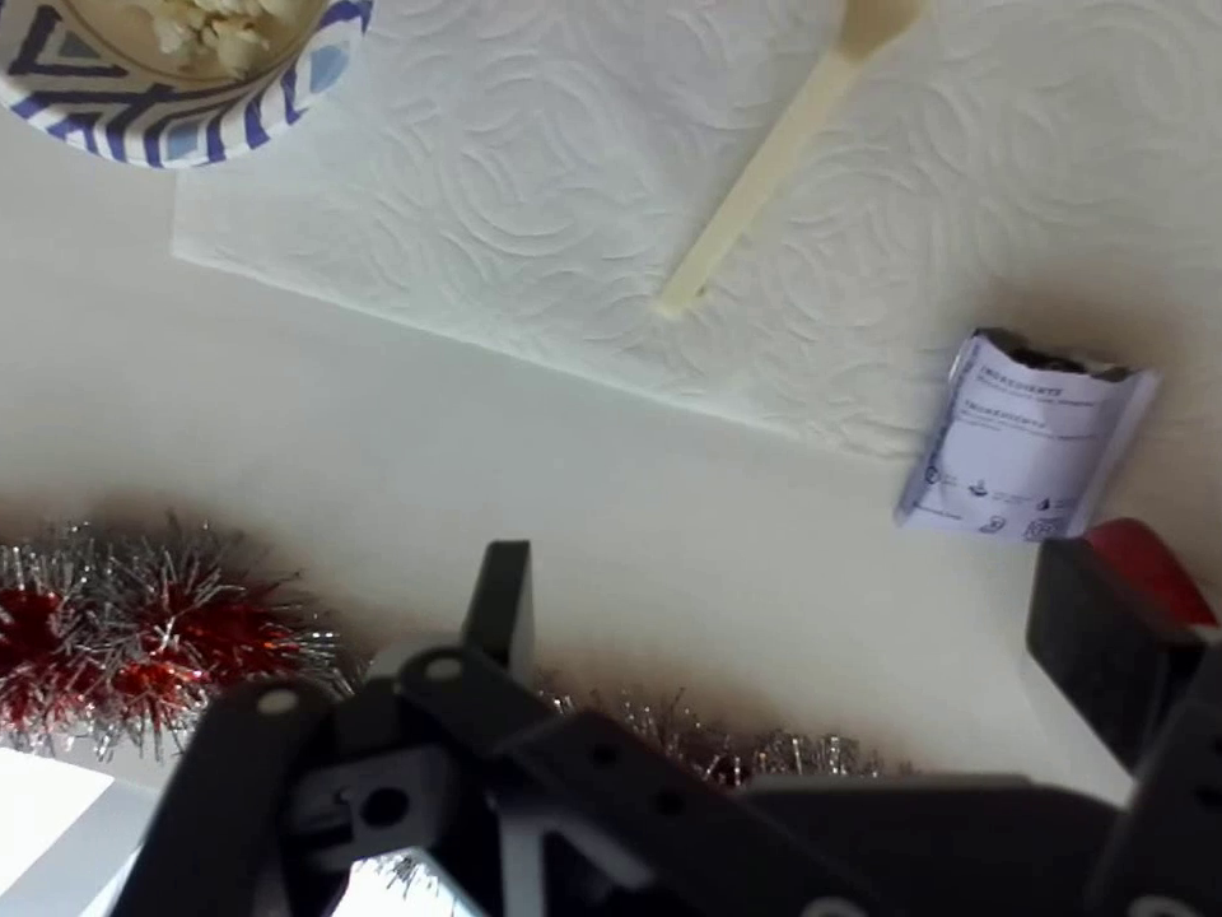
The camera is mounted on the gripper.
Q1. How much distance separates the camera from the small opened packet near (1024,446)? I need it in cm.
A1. 28.6 centimeters or so.

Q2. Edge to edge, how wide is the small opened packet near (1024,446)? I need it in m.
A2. Just about 0.058 meters.

